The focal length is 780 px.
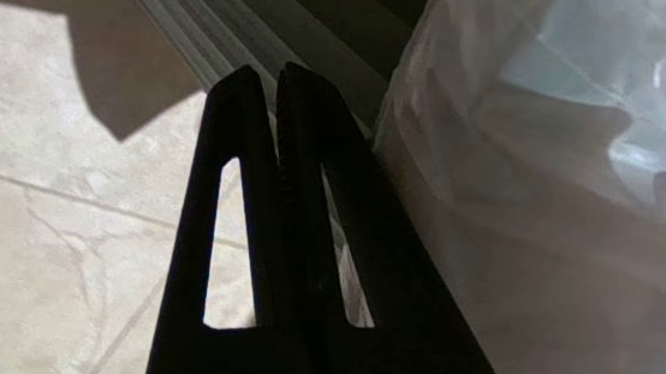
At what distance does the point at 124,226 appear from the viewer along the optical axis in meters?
0.463

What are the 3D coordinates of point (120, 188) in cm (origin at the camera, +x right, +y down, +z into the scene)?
(-12.1, 0.1, 44.2)

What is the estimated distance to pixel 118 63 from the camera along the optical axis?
39.0cm

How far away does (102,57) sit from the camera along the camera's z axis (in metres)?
0.383

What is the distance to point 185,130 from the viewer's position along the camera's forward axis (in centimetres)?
44.6

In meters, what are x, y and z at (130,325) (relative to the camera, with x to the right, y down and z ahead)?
(-0.135, 0.092, 0.522)

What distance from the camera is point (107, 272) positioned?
1.566 ft

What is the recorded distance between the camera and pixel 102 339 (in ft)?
1.685

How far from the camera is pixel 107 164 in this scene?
42.5cm

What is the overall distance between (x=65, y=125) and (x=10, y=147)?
0.098ft

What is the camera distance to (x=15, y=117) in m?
0.373

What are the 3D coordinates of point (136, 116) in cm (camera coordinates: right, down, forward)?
(-10.6, -3.8, 41.7)

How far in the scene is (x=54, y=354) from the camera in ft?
1.625
